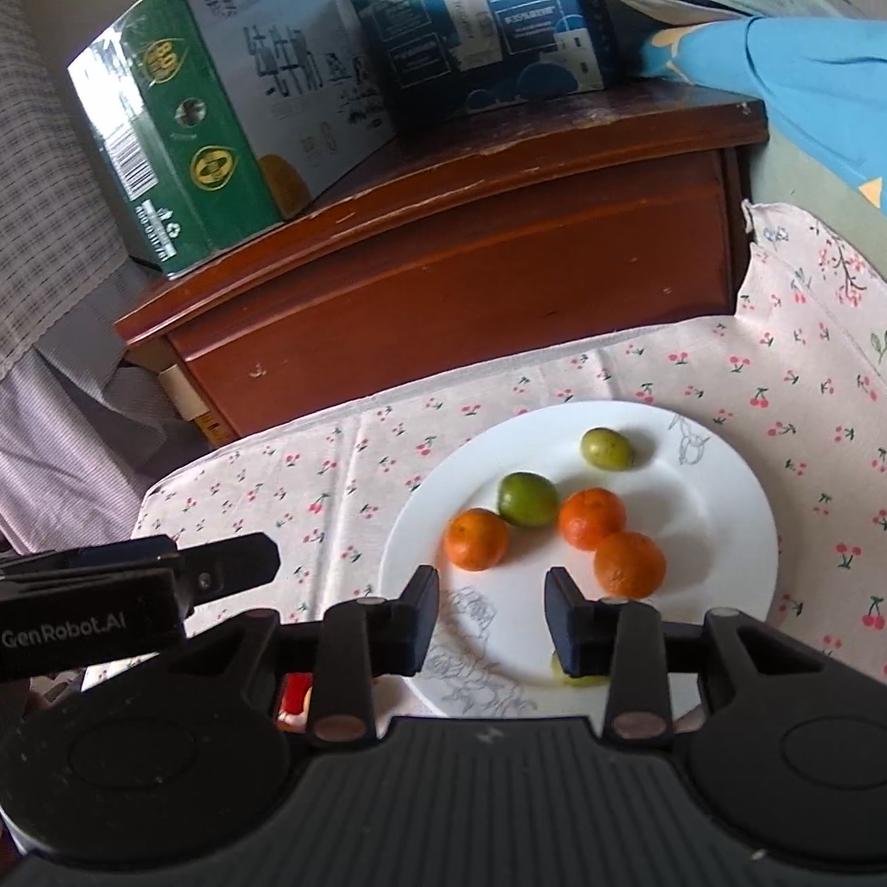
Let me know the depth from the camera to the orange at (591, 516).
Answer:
24 cm
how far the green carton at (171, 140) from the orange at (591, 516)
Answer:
34 cm
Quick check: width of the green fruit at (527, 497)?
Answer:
3 cm
